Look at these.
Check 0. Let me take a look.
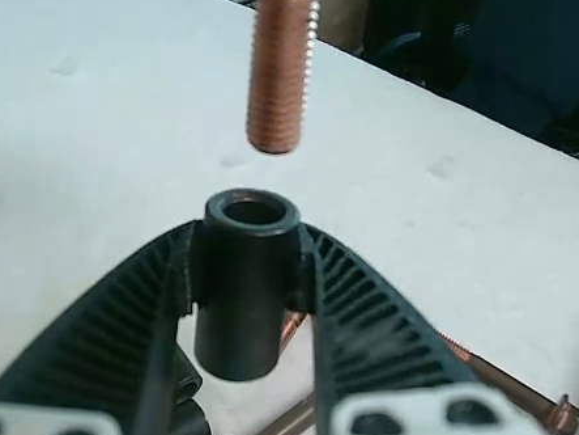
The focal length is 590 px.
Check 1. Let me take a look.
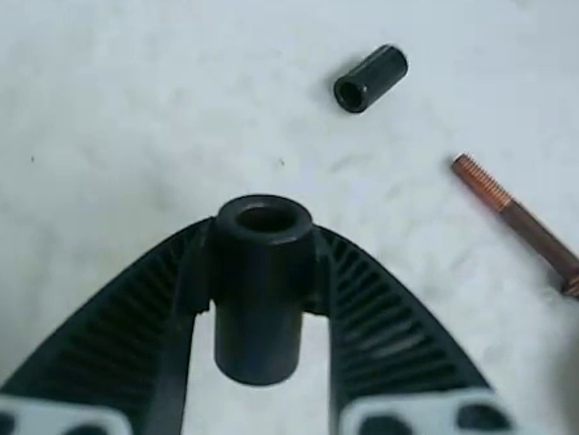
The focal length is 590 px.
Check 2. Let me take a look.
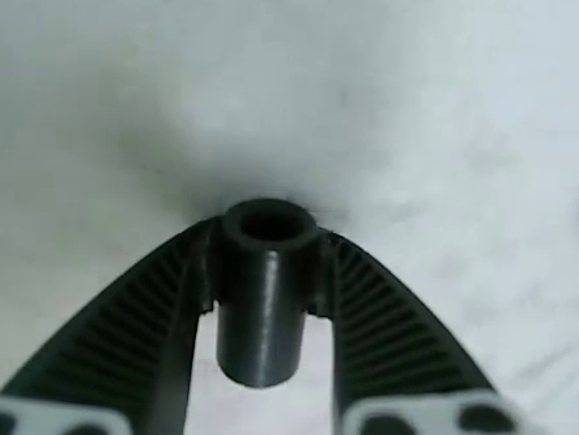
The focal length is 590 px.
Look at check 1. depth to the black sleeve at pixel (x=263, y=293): 12.1 cm.
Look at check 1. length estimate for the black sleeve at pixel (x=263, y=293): 4.2 cm.
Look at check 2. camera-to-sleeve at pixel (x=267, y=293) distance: 11.9 cm.
